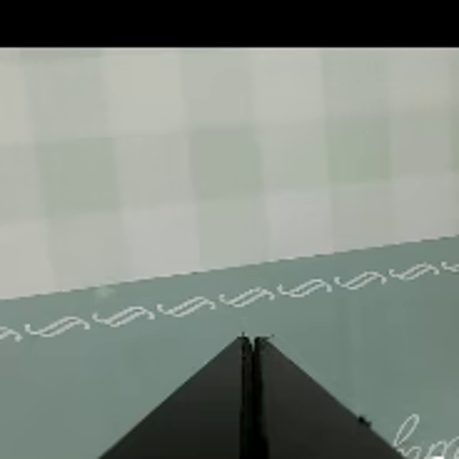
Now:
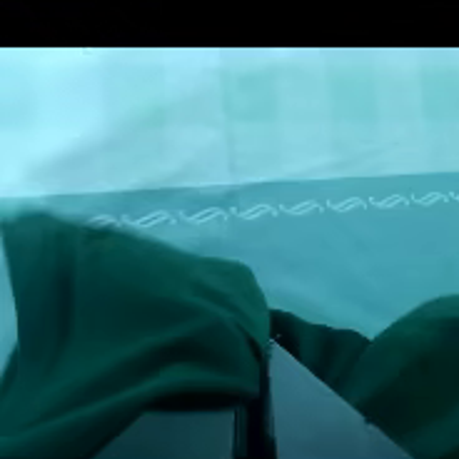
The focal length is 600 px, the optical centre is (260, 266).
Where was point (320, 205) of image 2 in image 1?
[433, 262]
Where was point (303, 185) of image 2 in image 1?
[415, 242]
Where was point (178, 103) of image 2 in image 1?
[279, 161]
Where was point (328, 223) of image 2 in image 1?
[440, 281]
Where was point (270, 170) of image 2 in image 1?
[379, 228]
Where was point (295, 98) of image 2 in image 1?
[410, 142]
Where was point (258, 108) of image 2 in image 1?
[367, 158]
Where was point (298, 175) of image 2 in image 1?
[409, 231]
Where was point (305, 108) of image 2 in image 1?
[421, 153]
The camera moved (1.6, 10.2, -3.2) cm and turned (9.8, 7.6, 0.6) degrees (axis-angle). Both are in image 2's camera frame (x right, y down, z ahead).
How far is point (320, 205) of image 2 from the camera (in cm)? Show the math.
Match in image 1: (433, 262)
Lens distortion: small
Without the rotation = (433, 262) rotated by (-9.8, -7.6, -0.6) degrees = (351, 363)
Parallax in y = 363 - 205 = 158 px
Pixels from centre = 363 - 266 = 97 px
Depth = (focal length × move down - pixels from centre × move ahead) / parallax = (600 × 10.2 - 97 × (-3.2)) / 158 = (6120 - (-310.4)) / 158 = 6430.4 / 158 = 40.7 cm
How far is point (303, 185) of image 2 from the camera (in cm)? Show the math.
Match in image 1: (415, 242)
Lens distortion: small
Without the rotation = (415, 242) rotated by (-9.8, -7.6, -0.6) degrees = (333, 343)
Parallax in y = 343 - 185 = 158 px
Pixels from centre = 343 - 266 = 77 px
Depth = (focal length × move down - pixels from centre × move ahead) / parallax = (600 × 10.2 - 77 × (-3.2)) / 158 = (6120 - (-246.4)) / 158 = 6366.4 / 158 = 40.3 cm
